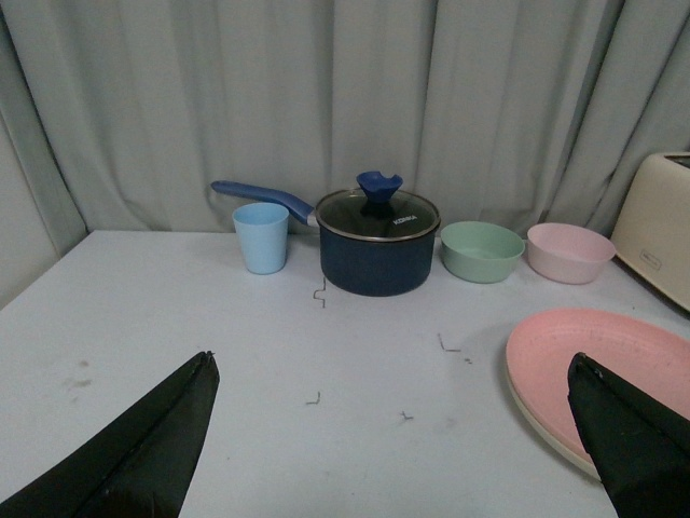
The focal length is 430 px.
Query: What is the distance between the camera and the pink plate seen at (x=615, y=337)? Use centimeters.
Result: 48.2
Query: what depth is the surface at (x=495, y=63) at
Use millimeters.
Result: 545
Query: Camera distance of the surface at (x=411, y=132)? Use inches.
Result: 23.9
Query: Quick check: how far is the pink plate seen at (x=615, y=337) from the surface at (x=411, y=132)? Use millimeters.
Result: 364
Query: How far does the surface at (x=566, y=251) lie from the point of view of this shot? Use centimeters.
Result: 67.2
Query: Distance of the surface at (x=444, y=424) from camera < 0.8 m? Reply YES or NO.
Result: YES
